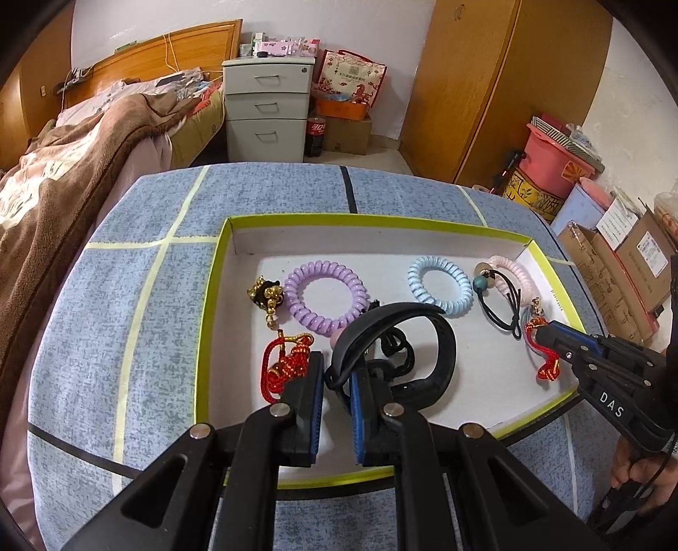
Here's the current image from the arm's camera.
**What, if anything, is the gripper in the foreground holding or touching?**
The gripper is holding a black wristband between its jaws.

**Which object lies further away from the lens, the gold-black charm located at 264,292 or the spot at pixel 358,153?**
The spot at pixel 358,153

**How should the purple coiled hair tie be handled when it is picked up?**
Grip it gently without overstretching it.

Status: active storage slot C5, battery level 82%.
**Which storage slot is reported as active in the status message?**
Slot C5

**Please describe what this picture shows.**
The picture shows a black gripper above a shallow box of hair ties and small ornaments on a cloth-covered table, with a bed, a chest of drawers and a wardrobe in the background.

